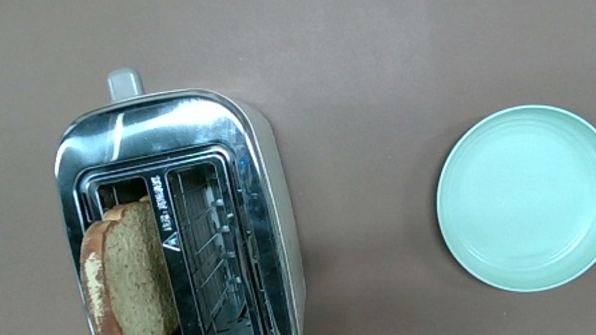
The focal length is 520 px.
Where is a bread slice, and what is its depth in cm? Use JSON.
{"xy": [128, 299], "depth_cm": 35.5}
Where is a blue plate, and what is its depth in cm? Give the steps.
Pixel: (529, 191)
Opposite edges: (529, 106), (529, 290)
Apparent span = 290 - 106 = 184 px
Actual span ≈ 19.7 cm
Distance = focal length * actual span / apparent span = 520 * 19.7 / 184 = 55.7 cm
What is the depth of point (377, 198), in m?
0.56
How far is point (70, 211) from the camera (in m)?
0.37
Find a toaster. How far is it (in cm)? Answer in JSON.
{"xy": [194, 151], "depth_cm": 37.1}
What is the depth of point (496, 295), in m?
0.57
